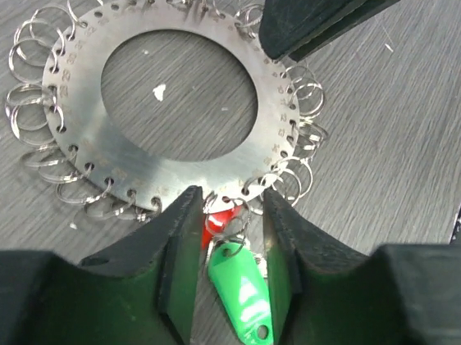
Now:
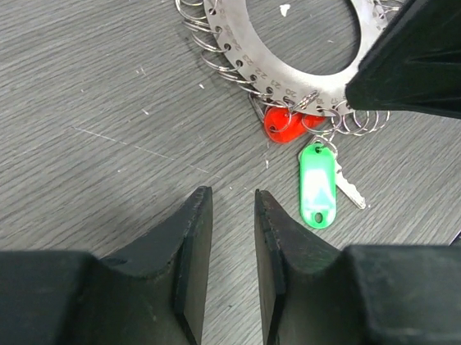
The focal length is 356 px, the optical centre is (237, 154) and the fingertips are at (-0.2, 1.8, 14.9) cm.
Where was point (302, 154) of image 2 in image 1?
[210, 267]
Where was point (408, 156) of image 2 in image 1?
[353, 209]
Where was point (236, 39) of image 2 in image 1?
[101, 153]
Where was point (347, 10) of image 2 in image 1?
[234, 66]
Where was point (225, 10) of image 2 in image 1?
[79, 121]
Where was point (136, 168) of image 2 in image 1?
out of view
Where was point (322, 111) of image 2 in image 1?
[230, 201]
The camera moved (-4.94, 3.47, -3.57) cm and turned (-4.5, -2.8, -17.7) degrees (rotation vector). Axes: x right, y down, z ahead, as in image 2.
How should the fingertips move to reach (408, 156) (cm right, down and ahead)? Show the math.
Match in image 1: (353, 209)
Lens distortion: small
With the camera's turn undone = (353, 209) rotated by (4.5, 2.8, 17.7) degrees = (352, 217)
Disparity in y = 217 - 156 = 61 px
Pixels from centre = 217 - 154 = 63 px
Depth = (focal length * move down - pixels from centre * move ahead) / disparity = (356 * 3.47 - 63 * (-3.57)) / 61 = (1235.32 - (-224.91)) / 61 = 1460.23 / 61 = 23.9 cm
Right of the camera = (x - centre x) * depth / focal length = (408 - 237) * 23.9 / 356 = 11.5 cm
Down from the camera = (y - centre y) * depth / focal length = (156 - 154) * 23.9 / 356 = 0.1 cm
From the fingertips = (right, down, depth) - fingertips = (11.5, 0.1, 23.9) - (-0.2, 1.8, 14.9) = (11.7, -1.7, 9.0) cm
Would closing now pinch that exact spot? no
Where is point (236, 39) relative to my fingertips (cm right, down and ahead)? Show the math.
Match in image 1: (101, 153)
Lens distortion: small
With the camera's turn undone = (101, 153) rotated by (4.5, 2.8, 17.7) degrees = (130, 87)
Disparity in x = 130 - 236 = -106 px
Pixels from centre = 130 - 237 = -107 px
Depth = (focal length * move right - pixels from centre * move ahead) / disparity = (356 * (-4.94) - (-107) * (-3.57)) / (-106) = (-1758.64 - 381.99) / (-106) = -2140.63 / (-106) = 20.2 cm
Right of the camera = (x - centre x) * depth / focal length = (236 - 237) * 20.2 / 356 = -0.1 cm
Down from the camera = (y - centre y) * depth / focal length = (39 - 154) * 20.2 / 356 = -6.5 cm
From the fingertips = (right, down, depth) - fingertips = (-0.1, -6.5, 20.2) - (-0.2, 1.8, 14.9) = (0.1, -8.3, 5.3) cm
Would closing now pinch that exact spot? no
